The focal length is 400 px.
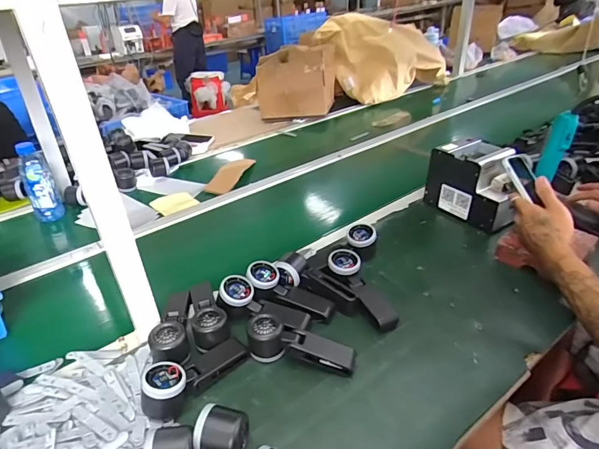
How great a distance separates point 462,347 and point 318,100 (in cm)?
118.3

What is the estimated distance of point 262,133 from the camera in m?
1.586

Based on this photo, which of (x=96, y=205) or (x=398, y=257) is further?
(x=398, y=257)

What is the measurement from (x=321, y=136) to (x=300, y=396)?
1318mm

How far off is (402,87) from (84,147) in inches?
63.91

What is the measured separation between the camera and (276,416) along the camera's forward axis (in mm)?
549

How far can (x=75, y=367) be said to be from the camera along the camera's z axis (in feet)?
1.956

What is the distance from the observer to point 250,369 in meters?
0.602

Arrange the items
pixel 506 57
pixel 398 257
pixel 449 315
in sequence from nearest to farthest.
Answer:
1. pixel 449 315
2. pixel 398 257
3. pixel 506 57

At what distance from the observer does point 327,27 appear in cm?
184.2

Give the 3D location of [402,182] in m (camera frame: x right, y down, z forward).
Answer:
(0.488, -0.199, 1.953)

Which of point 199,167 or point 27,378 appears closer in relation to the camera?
point 27,378

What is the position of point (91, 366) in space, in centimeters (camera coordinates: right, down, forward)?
(-32.3, 22.0, 59.6)

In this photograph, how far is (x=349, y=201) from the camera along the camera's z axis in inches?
86.95

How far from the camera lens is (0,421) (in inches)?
20.28

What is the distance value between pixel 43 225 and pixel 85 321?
1.338 feet

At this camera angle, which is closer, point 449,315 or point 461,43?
point 449,315

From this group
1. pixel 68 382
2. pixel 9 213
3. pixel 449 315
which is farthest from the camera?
pixel 9 213

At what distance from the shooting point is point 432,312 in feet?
2.303

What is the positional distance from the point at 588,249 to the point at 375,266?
0.388m

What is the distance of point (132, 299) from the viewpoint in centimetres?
60.2

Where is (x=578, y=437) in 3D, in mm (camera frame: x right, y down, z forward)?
(468, 359, 714)

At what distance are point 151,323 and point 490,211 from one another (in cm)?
71.7
